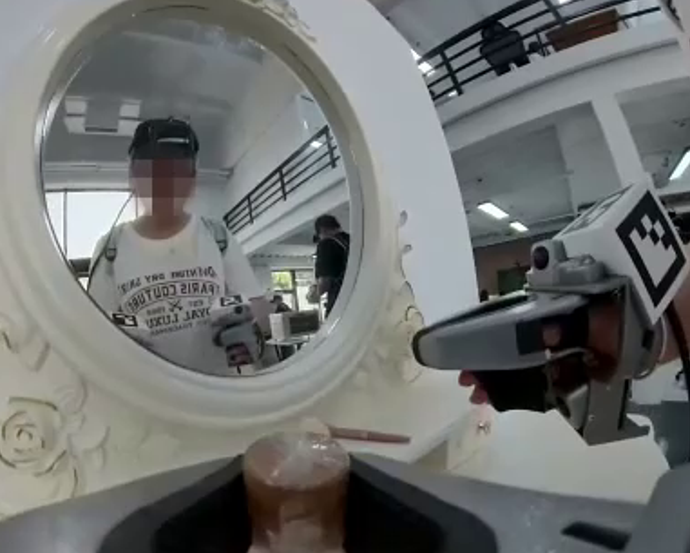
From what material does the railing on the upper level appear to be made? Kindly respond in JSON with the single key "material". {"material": "metal"}
Which is nearest the camera out of the spot at pixel x=296, y=495 and the point at x=261, y=425? The spot at pixel x=296, y=495
How far is the point at x=292, y=448 from me, looking through this camera? Answer in centimeters. A rough figure will do. About 9 centimetres
Relative to the camera, is the point at x=468, y=173 farther off than the point at x=377, y=194? Write 1 for yes and 0 for no. 1
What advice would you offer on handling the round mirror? The mirror's glass should not be struck or pressed hard, as it could crack.
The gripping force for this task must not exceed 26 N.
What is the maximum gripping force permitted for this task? The maximum permitted gripping force is 26 N.
Need to know the nearer one: the point at x=513, y=271 or the point at x=444, y=89. The point at x=444, y=89
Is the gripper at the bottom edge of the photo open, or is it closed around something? The gripper appears to be closed around a brownish cylindrical object.
